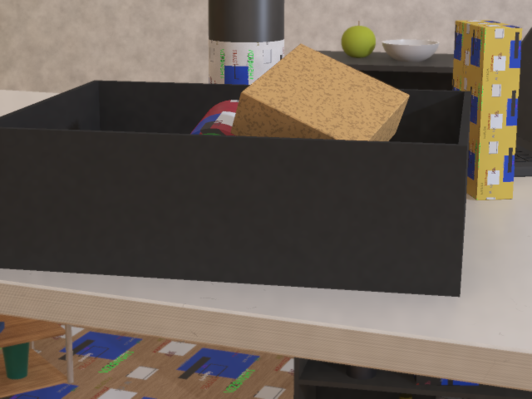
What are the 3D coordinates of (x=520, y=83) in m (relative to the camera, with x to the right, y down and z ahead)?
(0.346, -0.158, 1.511)

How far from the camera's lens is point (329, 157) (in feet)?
2.83

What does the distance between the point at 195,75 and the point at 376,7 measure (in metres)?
0.79

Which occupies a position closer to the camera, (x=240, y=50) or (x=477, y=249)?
(x=477, y=249)

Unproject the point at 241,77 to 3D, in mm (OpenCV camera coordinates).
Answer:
(-28, -138, 1258)

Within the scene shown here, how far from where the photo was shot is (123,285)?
2.933ft

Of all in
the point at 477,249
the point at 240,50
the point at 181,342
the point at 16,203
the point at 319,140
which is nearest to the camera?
the point at 319,140

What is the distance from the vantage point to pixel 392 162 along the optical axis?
85.4 centimetres

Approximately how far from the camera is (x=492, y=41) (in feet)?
3.74

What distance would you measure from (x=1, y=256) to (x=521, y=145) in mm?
733

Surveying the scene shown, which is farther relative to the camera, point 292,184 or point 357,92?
point 357,92

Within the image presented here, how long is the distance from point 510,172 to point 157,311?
1.579 ft

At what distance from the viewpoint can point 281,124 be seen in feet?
2.95

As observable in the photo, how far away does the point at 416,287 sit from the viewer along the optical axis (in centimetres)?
87.3

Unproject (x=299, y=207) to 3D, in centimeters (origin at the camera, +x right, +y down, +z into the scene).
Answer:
(2.7, 0.6, 87.6)

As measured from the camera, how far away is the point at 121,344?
320.1 cm

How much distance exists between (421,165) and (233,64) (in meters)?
0.45

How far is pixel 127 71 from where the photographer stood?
15.082ft

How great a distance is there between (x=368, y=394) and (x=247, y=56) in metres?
1.62

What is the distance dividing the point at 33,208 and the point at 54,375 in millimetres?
2130

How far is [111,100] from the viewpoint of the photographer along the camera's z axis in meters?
1.19

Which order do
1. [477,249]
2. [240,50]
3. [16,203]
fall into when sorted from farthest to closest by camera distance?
[240,50], [477,249], [16,203]

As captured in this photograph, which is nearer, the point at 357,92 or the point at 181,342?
the point at 357,92
